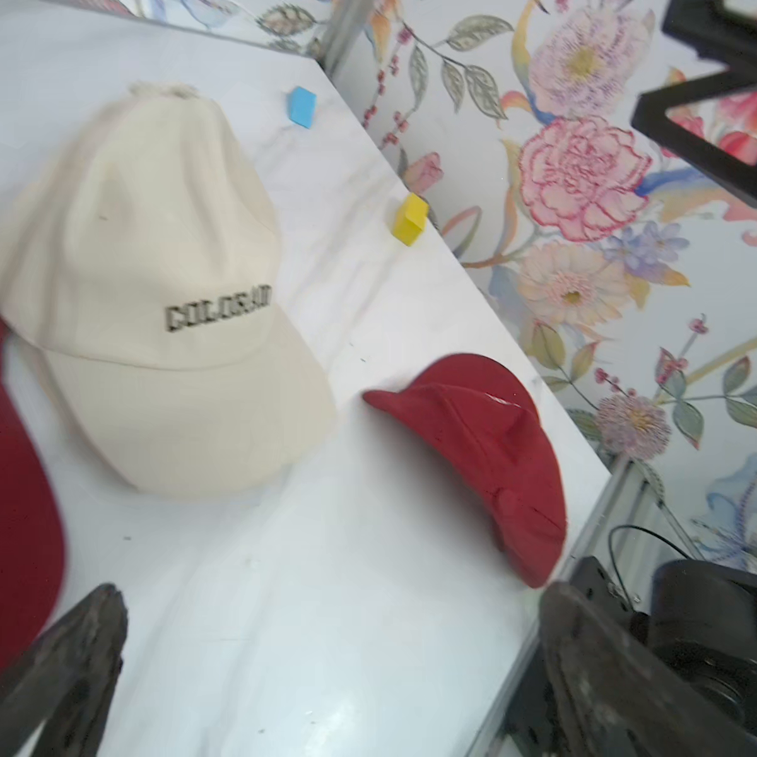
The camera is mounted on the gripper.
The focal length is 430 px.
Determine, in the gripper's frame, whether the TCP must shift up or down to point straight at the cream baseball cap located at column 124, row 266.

Up.

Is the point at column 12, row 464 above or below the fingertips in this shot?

Above.

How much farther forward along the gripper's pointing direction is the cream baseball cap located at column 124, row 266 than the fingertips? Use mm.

~164 millimeters.

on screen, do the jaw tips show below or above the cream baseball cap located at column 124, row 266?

Below.

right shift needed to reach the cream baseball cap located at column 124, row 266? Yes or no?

No.

